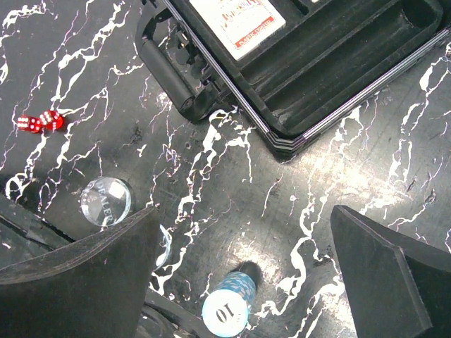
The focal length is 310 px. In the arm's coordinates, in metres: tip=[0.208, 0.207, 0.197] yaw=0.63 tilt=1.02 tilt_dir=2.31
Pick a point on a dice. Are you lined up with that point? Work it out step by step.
Dice: pixel (28, 123)
Spot straight below the gripper: (274, 212)
Offset right in the image ~ -0.292 m
Offset up in the image ~ 0.108 m
Image right, in the arm's axes = (cos(yaw), sin(yaw)) = (cos(0.63), sin(0.63)) = (0.808, 0.589)
Image up, in the arm's axes = (-sin(yaw), cos(yaw)) = (-0.589, 0.808)
Move = offset right * image right + offset up * image up = -0.292 * (0.808, 0.589) + 0.108 * (-0.589, 0.808) = (-0.300, -0.085) m
New position = tip + move = (0.208, 0.207) + (-0.300, -0.085) = (-0.092, 0.122) m
Distance to move = sqrt((-0.300)**2 + (-0.085)**2) = 0.312 m
Lined up (within 0.02 m)? 0.312 >= 0.02, so no
